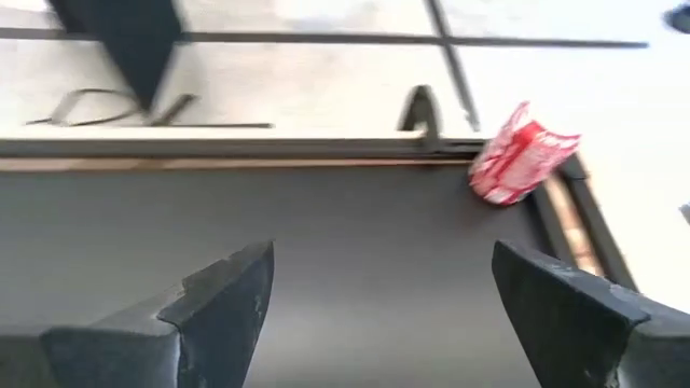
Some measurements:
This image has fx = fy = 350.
**Question:** Euclidean distance, fingertips → the red Coca-Cola can? Round it. Tell me briefly.
**Answer:** The red Coca-Cola can lies roughly 28 cm from the fingertips.

